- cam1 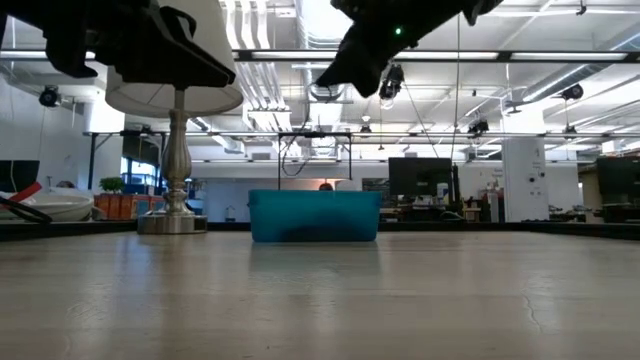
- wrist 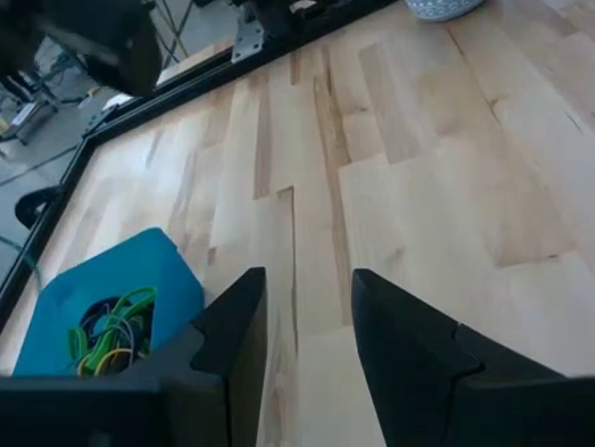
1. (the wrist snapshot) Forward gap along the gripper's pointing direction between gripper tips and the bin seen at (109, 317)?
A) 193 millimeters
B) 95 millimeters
A
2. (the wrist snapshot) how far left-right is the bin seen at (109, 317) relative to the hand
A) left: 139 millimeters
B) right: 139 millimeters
A
